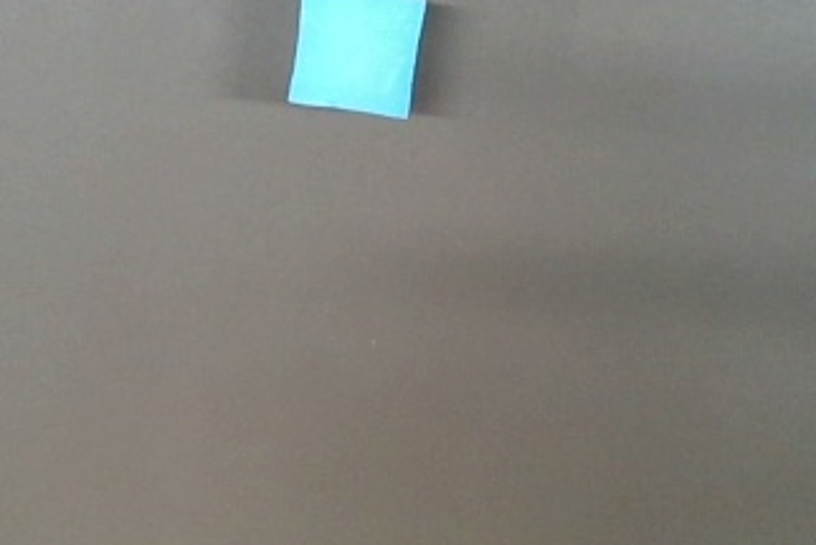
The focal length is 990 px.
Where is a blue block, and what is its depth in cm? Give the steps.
Pixel: (361, 36)
Edges: (298, 42), (416, 58)
Apparent size = √((416 - 298)² + (58 - 42)²) = 119 px
Real size ≈ 5.9 cm
Depth = focal length × real size / apparent size = 990 × 5.9 / 119 = 49.1 cm
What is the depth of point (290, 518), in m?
0.625
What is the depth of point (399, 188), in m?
0.564
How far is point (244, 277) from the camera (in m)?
0.580
